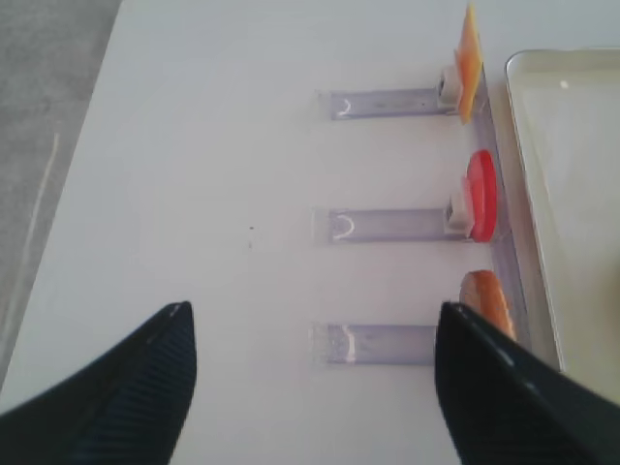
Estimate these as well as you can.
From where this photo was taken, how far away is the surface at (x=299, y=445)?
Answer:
~381 millimeters
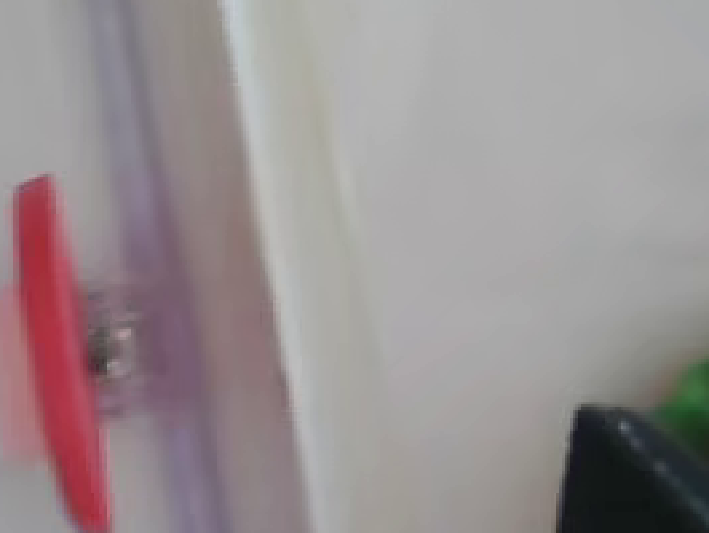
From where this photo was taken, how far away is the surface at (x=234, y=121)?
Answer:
~338 millimeters
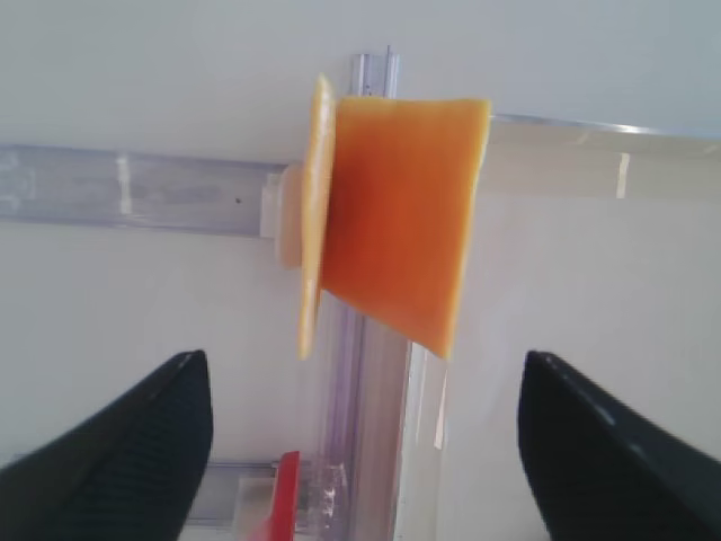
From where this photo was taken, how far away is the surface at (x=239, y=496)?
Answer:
~278 millimeters
